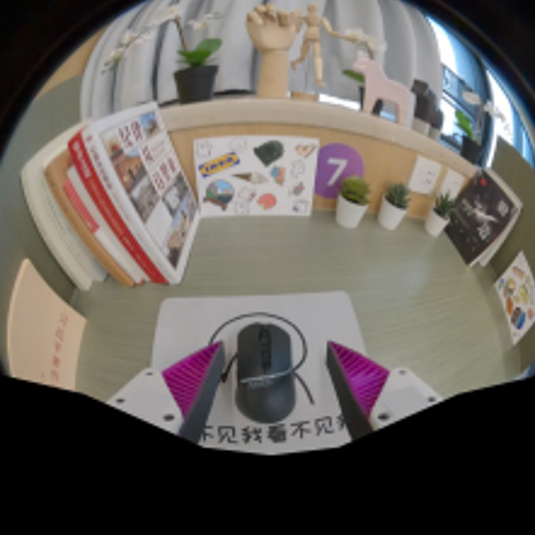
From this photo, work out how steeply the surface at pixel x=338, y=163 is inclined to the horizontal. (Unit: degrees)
88
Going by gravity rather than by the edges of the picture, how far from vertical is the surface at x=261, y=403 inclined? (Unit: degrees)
68
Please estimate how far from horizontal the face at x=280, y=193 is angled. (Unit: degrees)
81
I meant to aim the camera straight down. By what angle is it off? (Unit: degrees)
40
